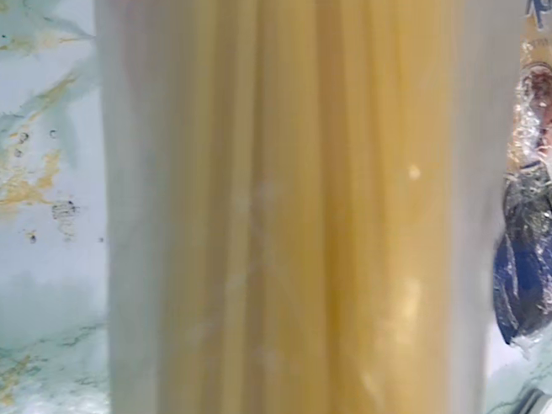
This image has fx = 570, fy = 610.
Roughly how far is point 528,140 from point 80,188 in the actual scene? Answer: Roughly 20.2 centimeters
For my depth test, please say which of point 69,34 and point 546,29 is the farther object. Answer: Point 546,29
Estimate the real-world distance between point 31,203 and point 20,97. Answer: Roughly 3.9 centimeters
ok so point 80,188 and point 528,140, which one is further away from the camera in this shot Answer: Point 528,140
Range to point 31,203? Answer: Roughly 22.5 centimeters
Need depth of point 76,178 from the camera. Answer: Roughly 23.0 centimeters
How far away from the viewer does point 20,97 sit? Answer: Roughly 22.3 centimeters
